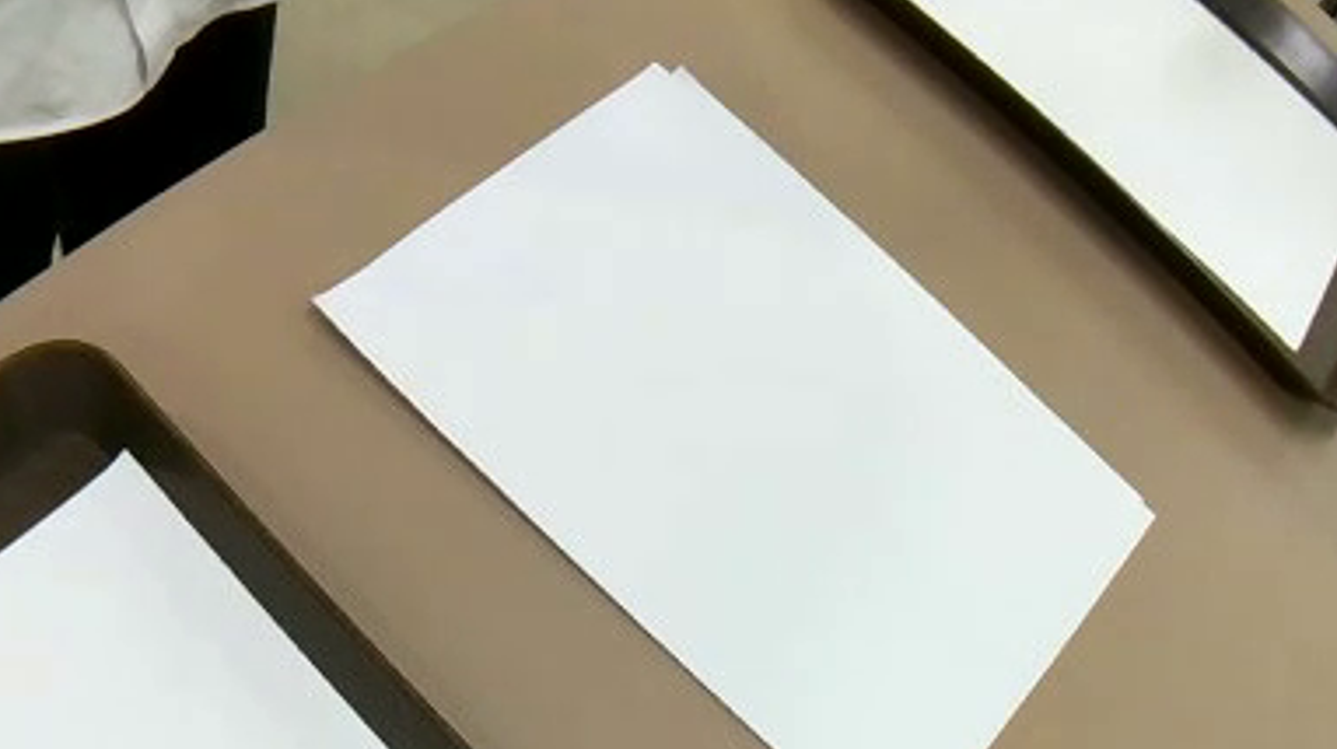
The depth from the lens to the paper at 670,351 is 50 centimetres.
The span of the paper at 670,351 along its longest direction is 30 centimetres.
